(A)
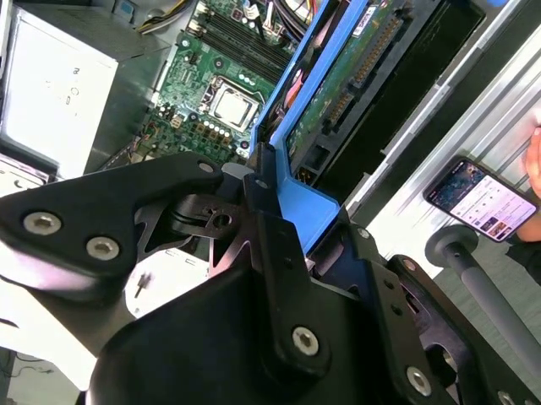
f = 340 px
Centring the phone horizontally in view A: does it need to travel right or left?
left
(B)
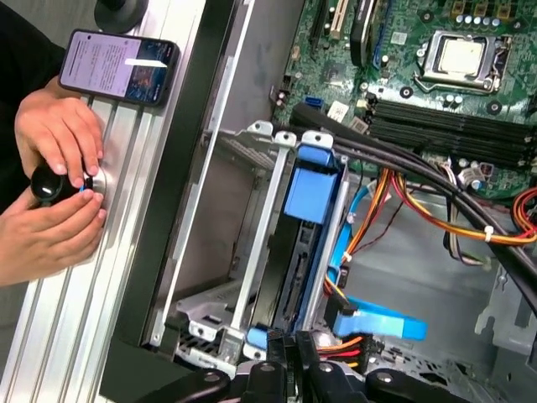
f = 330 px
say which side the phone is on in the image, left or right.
left
